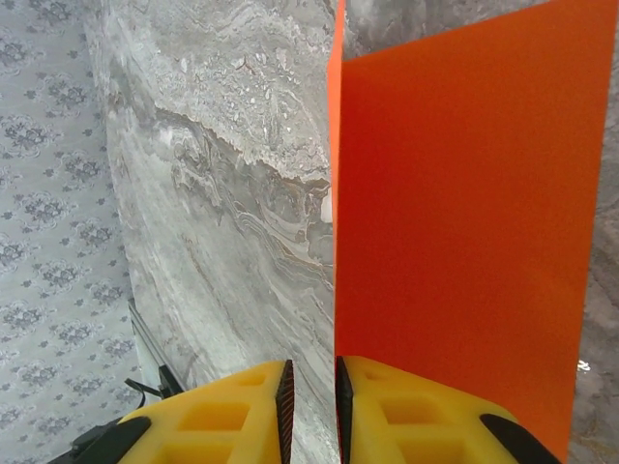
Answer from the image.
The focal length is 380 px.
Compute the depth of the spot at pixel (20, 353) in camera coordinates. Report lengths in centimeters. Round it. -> 63
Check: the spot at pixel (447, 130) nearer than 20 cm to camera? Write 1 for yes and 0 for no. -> 1
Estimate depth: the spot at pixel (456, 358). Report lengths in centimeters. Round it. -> 12
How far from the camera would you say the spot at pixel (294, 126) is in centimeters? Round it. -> 18
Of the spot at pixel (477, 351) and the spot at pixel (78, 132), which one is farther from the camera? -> spot at pixel (78, 132)
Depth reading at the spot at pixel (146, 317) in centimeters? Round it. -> 60
